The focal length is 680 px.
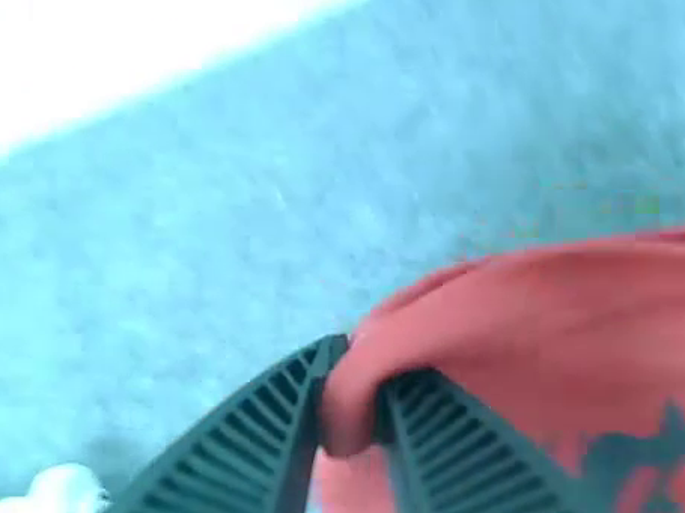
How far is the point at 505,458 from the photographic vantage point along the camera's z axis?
0.318 ft

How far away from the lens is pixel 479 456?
3.82 inches

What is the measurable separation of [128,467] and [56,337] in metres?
0.086

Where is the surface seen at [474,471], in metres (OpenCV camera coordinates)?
(0.019, 0.030, 0.096)

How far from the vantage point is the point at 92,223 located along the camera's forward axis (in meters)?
0.407

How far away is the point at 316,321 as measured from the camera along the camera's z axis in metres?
0.354

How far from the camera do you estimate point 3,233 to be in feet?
1.378

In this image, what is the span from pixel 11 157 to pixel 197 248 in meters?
0.146

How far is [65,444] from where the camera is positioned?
36.8 centimetres

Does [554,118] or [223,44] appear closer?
[554,118]

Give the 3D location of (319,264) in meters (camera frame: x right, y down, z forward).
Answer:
(-0.012, 0.004, 0.363)

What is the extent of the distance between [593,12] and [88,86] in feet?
1.007

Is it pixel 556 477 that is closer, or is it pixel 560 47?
pixel 556 477

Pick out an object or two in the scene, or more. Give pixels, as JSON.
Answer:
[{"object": "red shirt", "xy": [590, 330]}]

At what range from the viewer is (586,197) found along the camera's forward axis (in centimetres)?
33.8

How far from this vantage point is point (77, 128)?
1.411 feet

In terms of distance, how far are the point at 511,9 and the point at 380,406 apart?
320mm

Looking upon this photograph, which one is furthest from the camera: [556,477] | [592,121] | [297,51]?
[297,51]
